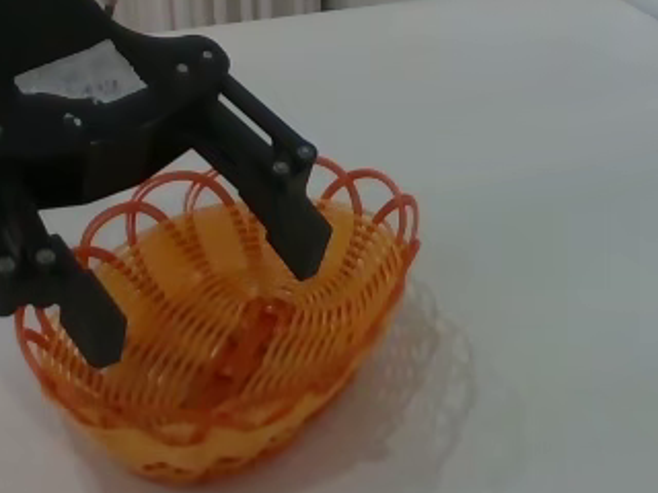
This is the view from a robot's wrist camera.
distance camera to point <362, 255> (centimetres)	46.0
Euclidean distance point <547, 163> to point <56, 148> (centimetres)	32.7
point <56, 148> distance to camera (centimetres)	32.7
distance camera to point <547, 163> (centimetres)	60.2
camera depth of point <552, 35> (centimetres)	76.5
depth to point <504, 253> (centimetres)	52.4
